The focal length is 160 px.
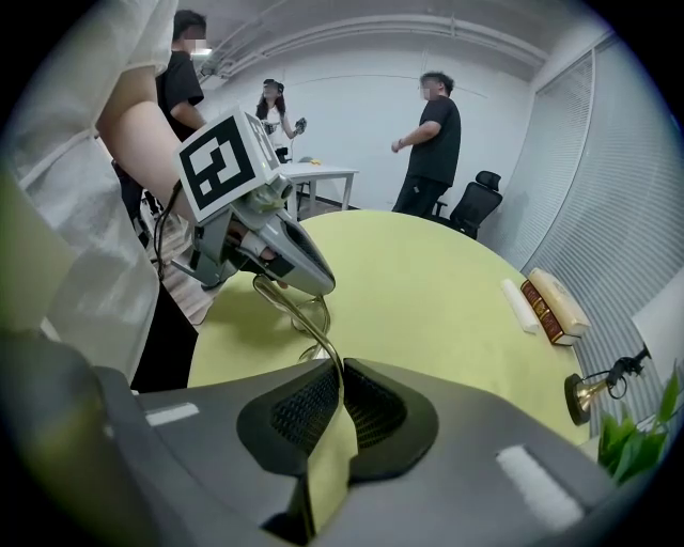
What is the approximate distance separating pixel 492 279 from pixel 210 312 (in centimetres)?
66.9

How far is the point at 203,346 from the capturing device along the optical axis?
0.520 feet

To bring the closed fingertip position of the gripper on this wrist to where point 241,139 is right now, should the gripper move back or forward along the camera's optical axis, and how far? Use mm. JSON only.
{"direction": "back", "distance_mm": 30}

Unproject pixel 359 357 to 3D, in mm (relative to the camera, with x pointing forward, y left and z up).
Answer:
(185, -21, -102)

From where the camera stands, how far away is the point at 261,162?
0.085m

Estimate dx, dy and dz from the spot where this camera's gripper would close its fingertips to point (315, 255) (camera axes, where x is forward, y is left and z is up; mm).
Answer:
(82, 25, 76)

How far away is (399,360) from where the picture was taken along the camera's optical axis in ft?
0.615

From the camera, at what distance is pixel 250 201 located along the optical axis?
110mm

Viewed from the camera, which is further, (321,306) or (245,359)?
(321,306)

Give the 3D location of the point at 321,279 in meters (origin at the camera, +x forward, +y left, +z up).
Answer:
(0.163, 0.022, -0.005)

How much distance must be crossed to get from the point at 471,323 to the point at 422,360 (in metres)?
0.148

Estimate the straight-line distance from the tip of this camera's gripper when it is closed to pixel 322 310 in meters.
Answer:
0.127

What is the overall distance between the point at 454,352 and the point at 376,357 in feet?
0.419

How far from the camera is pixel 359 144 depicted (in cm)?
194.1

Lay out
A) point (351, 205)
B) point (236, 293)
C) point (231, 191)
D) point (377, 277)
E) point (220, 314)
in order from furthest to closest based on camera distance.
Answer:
point (351, 205) > point (377, 277) > point (236, 293) > point (220, 314) > point (231, 191)

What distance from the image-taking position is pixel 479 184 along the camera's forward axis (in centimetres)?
135.9

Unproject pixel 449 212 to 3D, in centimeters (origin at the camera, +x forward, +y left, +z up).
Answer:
(183.8, -141.8, 83.6)

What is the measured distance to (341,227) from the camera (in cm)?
45.3

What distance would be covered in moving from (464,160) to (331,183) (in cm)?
197.4

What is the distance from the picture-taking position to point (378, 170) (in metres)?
2.035

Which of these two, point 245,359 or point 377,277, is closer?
point 245,359

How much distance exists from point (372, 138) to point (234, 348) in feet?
8.607

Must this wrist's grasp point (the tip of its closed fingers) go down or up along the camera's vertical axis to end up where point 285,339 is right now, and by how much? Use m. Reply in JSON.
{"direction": "down", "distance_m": 0.030}

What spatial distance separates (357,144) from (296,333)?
264.4cm

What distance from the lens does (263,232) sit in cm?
11.9

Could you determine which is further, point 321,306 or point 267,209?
point 321,306

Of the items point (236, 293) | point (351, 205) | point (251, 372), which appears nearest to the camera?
point (251, 372)
